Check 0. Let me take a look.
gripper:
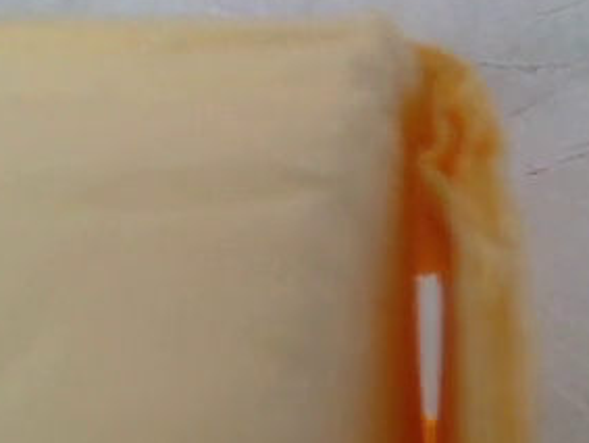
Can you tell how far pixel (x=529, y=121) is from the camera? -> 151 mm
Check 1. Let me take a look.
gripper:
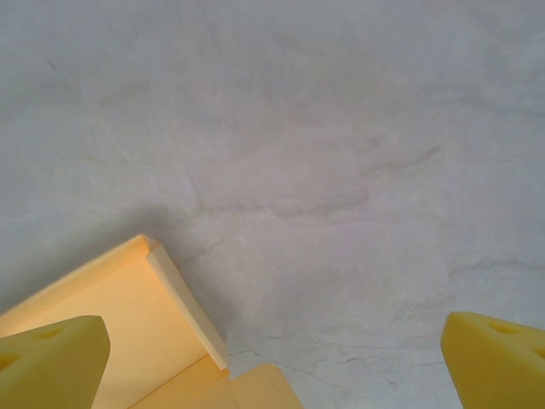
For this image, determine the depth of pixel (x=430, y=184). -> 331 mm
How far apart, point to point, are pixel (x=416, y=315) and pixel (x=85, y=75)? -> 359 mm
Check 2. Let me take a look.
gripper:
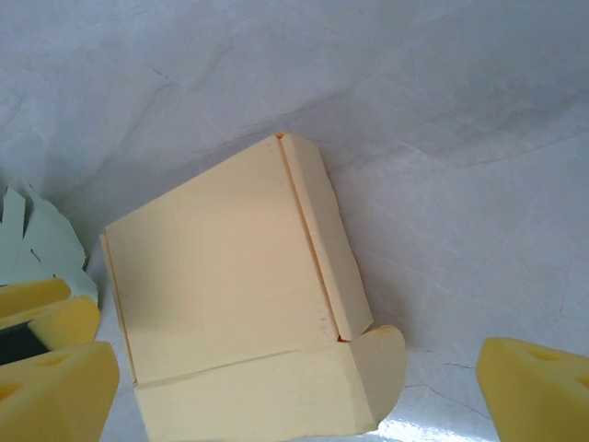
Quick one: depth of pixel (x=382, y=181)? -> 193 mm
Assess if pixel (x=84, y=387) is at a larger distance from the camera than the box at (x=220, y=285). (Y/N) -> N
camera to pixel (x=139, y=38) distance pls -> 283 mm
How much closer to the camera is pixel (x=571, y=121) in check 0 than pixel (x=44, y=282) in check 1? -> 99 mm
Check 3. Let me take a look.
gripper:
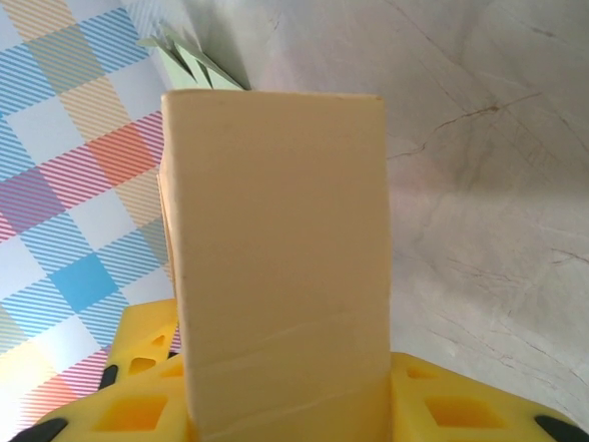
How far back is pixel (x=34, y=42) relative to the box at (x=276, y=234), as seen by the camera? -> 564 mm
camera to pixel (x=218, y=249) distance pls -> 64 mm
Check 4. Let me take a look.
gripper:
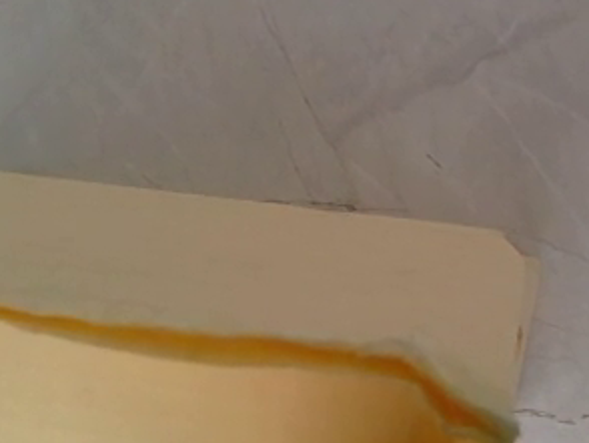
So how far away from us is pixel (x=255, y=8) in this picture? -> 197 mm
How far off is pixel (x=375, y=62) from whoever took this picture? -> 190 mm
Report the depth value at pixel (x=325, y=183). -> 196 mm
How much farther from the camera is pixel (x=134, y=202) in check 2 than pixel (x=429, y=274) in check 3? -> 99 mm
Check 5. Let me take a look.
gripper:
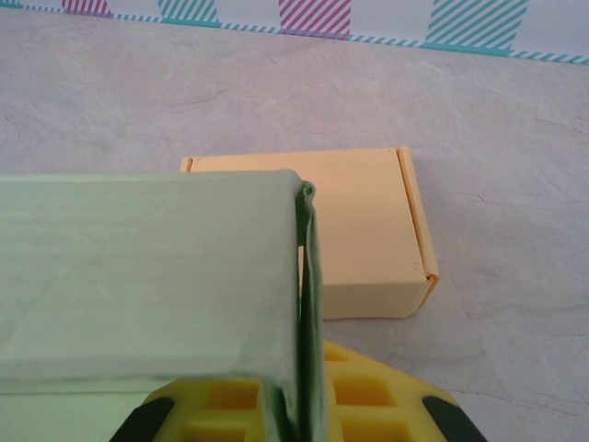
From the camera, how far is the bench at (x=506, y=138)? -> 296 mm
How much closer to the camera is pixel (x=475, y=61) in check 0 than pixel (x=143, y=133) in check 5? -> 175 mm
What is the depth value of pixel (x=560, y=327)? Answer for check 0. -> 129 mm
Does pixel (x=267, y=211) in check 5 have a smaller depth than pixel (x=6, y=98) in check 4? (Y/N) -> Y
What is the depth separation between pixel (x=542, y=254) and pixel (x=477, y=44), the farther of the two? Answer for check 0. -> 28 mm
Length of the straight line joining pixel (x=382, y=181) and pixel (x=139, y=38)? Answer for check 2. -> 227 mm
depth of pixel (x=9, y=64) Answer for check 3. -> 623 mm
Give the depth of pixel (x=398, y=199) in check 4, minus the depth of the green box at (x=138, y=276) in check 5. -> 129 mm
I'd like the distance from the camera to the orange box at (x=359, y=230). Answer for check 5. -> 204 mm
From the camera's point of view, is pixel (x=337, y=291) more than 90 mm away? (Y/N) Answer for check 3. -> N
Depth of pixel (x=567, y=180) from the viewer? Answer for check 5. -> 266 mm
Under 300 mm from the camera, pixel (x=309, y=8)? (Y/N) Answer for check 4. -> Y
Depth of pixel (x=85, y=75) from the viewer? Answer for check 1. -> 259 mm
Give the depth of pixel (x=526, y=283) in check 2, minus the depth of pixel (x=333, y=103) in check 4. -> -32 mm
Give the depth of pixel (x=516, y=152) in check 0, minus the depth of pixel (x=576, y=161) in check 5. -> -127 mm
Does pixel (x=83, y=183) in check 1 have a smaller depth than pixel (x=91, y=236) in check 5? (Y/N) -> N
